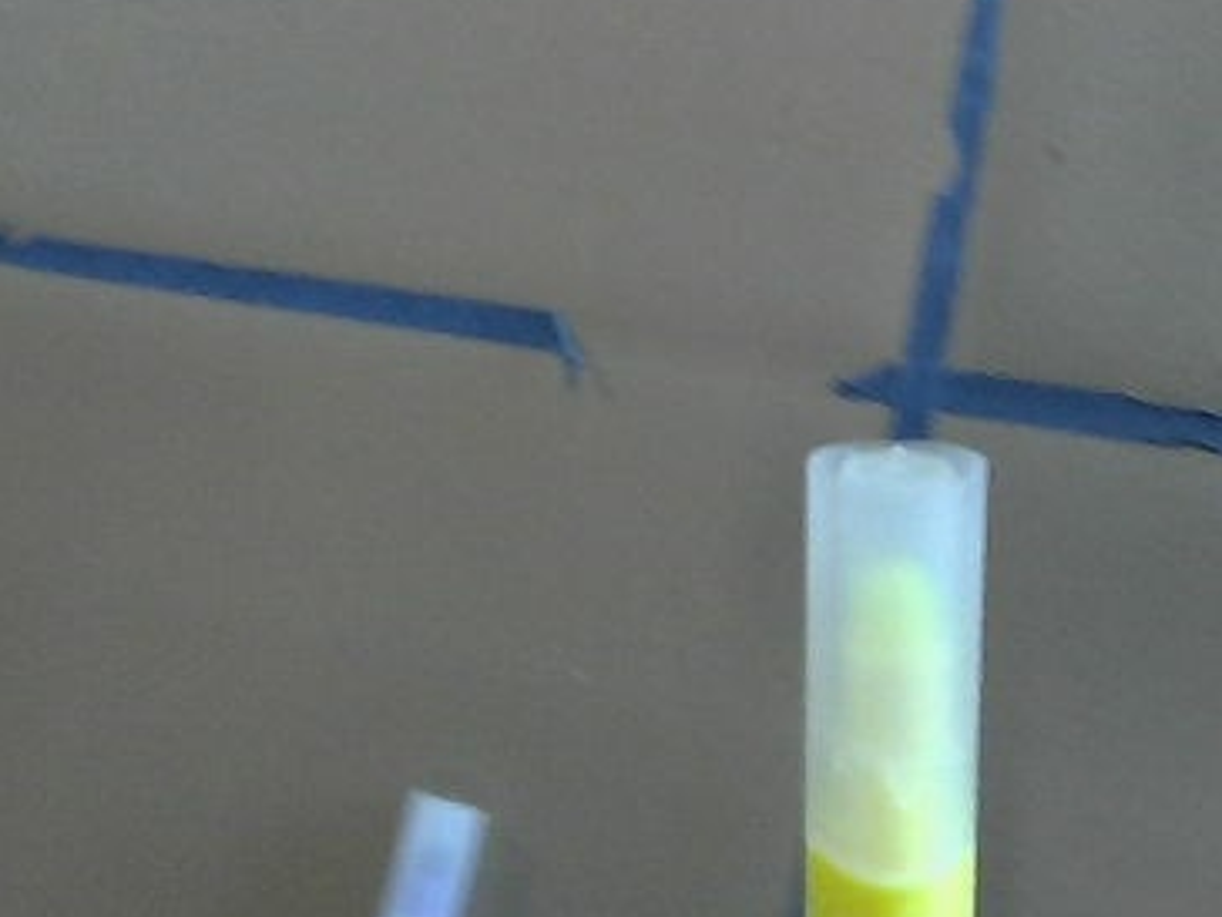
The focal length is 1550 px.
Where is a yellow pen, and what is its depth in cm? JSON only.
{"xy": [891, 508], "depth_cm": 13.4}
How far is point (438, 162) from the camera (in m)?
0.398
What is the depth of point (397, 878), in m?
0.329
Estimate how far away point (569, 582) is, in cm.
35.1
